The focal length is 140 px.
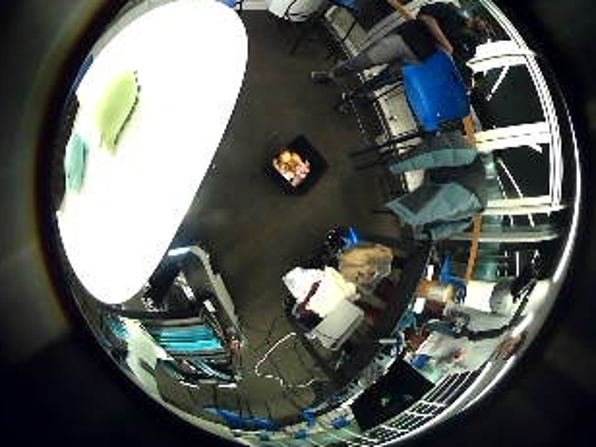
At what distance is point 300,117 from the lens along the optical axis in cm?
101.7

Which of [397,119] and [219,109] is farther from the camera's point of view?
[397,119]

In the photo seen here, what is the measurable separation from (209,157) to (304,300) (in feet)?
3.162

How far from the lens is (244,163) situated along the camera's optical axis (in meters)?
0.933

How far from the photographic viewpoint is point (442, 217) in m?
0.595

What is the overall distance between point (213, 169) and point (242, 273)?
0.764m

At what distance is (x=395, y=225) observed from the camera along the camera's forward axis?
1.744m

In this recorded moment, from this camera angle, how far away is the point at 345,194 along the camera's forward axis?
130.1cm

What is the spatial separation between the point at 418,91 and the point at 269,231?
1.427 m

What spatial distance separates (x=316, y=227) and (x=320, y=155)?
0.602 meters

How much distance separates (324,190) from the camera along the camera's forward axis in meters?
1.205

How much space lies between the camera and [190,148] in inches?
7.72

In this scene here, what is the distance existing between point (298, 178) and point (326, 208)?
376 millimetres

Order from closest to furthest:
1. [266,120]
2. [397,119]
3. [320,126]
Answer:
[266,120]
[320,126]
[397,119]

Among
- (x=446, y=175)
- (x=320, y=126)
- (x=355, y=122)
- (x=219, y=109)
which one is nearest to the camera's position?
(x=219, y=109)

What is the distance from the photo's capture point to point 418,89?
439mm

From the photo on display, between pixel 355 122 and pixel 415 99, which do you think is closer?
pixel 415 99

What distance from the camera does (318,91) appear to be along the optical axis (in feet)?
3.363

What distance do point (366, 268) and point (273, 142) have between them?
3.563 ft

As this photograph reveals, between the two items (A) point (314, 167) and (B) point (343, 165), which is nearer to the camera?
(A) point (314, 167)

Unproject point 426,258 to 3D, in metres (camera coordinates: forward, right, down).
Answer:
(0.493, 0.555, 0.189)

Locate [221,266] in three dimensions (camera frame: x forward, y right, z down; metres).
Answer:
(0.985, -0.545, 0.321)

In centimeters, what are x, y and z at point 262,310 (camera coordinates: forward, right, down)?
(115.1, -30.9, 74.4)
